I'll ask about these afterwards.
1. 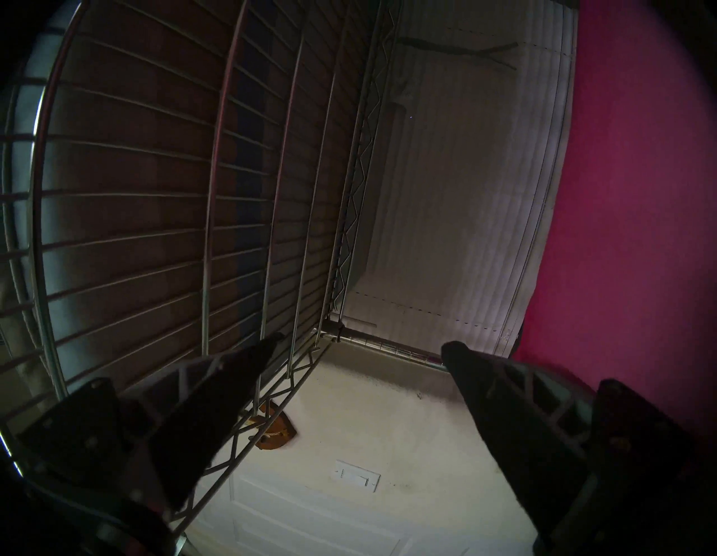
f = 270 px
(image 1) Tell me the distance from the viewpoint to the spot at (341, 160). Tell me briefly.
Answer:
0.350 m or so.
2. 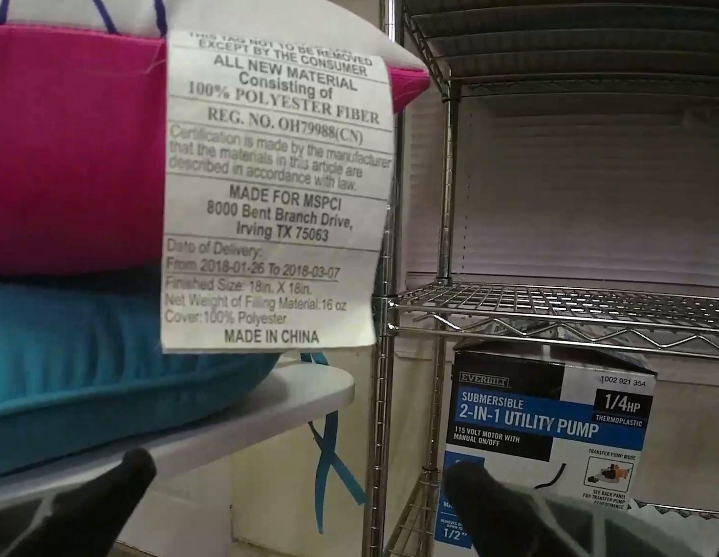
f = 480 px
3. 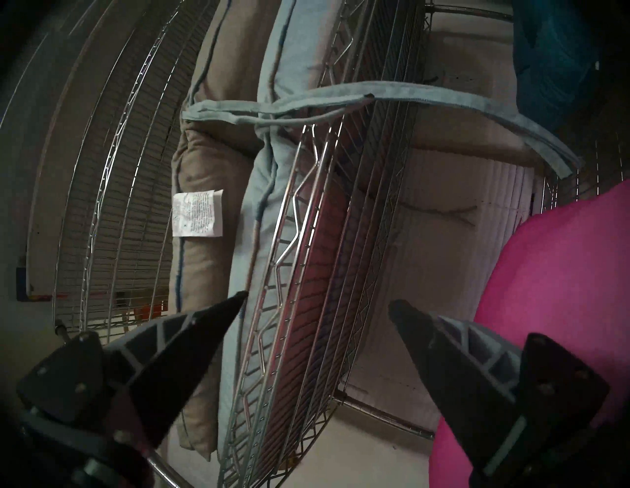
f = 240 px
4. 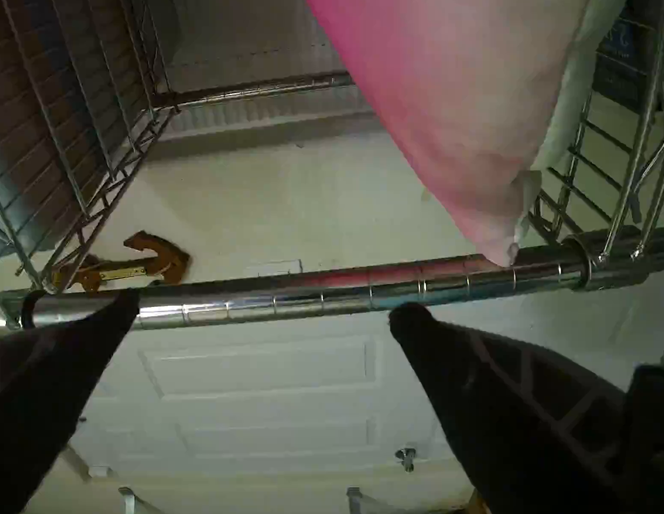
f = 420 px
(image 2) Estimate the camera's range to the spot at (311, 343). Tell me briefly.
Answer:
I'd estimate 0.145 m.
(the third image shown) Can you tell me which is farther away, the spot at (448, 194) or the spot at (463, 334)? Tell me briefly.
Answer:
Looks like the spot at (448, 194).
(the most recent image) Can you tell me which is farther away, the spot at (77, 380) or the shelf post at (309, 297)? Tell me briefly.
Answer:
The shelf post at (309, 297) is further away.
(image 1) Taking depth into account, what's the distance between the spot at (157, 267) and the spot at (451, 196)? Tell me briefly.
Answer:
I get 0.526 m.
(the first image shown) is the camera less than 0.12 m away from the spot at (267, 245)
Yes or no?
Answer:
no
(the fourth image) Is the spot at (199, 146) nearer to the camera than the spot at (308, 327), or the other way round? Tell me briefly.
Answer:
The spot at (199, 146), it seems.
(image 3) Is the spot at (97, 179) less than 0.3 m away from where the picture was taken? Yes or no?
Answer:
no
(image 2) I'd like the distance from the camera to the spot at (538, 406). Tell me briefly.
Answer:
Estimated at 0.495 m.
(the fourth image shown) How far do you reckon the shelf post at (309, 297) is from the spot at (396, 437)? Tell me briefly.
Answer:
I'd say 1.308 m.
